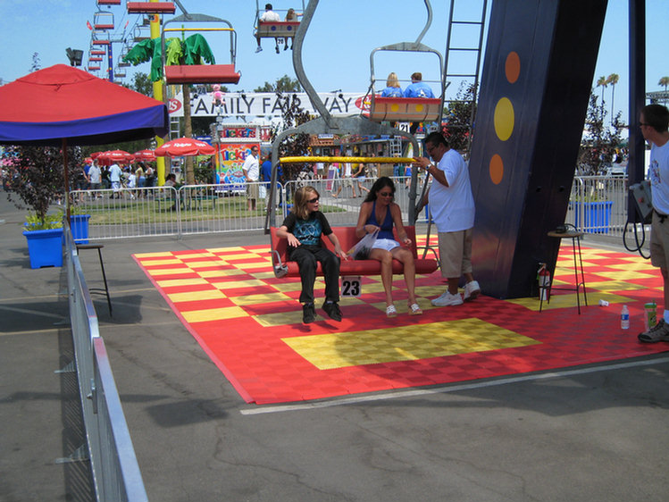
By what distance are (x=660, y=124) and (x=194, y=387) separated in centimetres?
458

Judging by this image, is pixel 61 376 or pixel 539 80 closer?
pixel 61 376

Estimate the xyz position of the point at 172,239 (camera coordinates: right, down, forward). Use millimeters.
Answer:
(-3926, -271, 16938)

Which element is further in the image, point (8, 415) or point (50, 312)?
point (50, 312)

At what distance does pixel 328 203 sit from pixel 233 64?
6.92m

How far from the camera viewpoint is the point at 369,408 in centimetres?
500

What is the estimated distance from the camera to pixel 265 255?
1356cm

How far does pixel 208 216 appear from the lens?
711 inches

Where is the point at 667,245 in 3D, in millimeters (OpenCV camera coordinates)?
(2969, -52, 6215)

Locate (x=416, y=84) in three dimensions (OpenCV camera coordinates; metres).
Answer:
(1.56, -3.17, 13.26)

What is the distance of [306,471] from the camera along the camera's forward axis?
3975 millimetres

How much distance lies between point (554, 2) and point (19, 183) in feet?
35.3

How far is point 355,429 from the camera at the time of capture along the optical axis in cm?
460

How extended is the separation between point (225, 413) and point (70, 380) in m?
1.69

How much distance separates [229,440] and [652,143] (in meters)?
4.56

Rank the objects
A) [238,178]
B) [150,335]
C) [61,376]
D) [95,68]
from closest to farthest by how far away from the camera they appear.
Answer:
[61,376] → [150,335] → [238,178] → [95,68]

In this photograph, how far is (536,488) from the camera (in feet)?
12.1

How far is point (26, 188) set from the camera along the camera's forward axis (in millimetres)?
13727

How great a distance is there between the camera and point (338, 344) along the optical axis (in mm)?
6809

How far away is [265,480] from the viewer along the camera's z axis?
12.7 feet

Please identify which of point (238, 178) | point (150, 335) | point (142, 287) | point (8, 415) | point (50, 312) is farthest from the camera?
point (238, 178)

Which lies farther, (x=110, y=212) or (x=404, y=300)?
(x=110, y=212)

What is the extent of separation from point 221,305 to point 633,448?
5.68 metres
